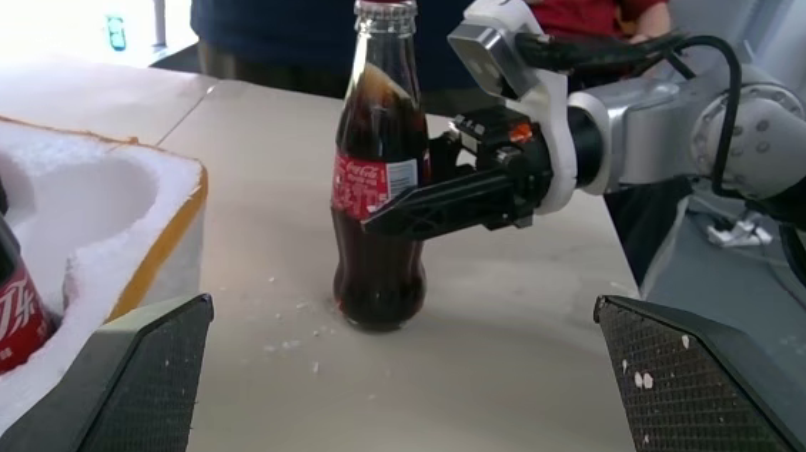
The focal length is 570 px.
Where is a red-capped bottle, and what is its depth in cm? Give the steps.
Location: (380, 160)
Edge pixels: (336, 160), (428, 164)
Size in the image = √((428 - 336)² + (164 - 160)²) = 92 px
Physical size ≈ 4.8 cm
Distance from the camera = focal length × physical size / size in the image = 570 × 4.8 / 92 = 29.7 cm
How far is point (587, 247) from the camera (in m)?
0.45
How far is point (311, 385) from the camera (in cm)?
30.6
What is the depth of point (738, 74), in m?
0.28
